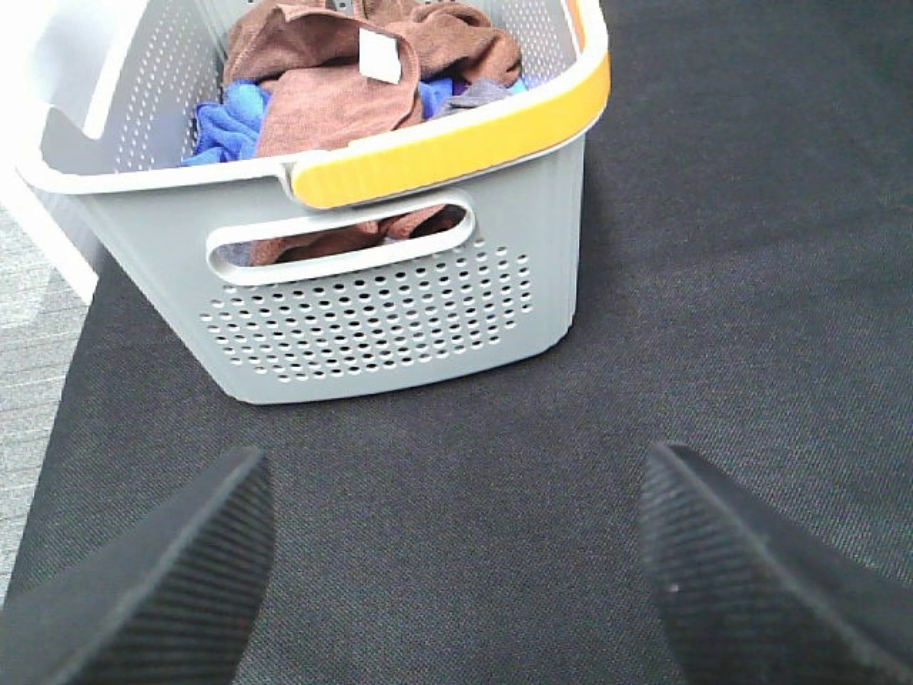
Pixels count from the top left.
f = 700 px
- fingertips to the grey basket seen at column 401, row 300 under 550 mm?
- yes
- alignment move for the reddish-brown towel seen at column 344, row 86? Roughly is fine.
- left 68 mm, up 45 mm
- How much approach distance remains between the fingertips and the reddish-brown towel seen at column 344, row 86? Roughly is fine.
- about 394 mm
